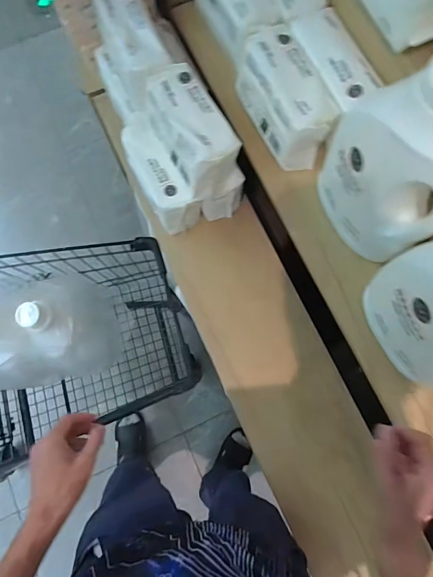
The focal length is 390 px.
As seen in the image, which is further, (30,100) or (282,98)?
(30,100)

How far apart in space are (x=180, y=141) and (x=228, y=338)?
0.351 m

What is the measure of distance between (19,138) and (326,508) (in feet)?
5.857

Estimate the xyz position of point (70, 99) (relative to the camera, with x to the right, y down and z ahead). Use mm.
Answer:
(-630, -816, 1670)

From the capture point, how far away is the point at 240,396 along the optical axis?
0.695m

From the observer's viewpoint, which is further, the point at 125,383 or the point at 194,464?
the point at 194,464

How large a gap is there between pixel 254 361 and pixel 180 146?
1.278 feet

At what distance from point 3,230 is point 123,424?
902mm

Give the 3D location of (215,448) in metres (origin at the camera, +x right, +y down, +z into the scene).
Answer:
(-0.002, 0.545, 1.322)

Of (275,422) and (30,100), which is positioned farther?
(30,100)

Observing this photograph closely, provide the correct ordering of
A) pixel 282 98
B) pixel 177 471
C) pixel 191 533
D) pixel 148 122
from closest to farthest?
1. pixel 191 533
2. pixel 282 98
3. pixel 148 122
4. pixel 177 471

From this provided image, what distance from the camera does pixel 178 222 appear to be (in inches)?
28.71

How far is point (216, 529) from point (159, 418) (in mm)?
888

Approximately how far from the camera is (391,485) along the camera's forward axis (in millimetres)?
394

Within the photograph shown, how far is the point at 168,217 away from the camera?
723 millimetres

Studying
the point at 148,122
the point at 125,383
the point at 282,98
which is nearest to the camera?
the point at 282,98

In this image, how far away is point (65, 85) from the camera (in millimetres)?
1673

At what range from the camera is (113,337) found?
0.995m

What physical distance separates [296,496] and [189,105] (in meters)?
0.663

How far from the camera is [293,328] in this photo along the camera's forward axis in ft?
2.337

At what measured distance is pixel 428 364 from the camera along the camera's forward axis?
0.499 m

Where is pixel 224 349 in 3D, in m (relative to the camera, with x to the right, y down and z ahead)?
(0.016, 0.112, 0.715)

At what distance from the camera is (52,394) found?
0.983 m
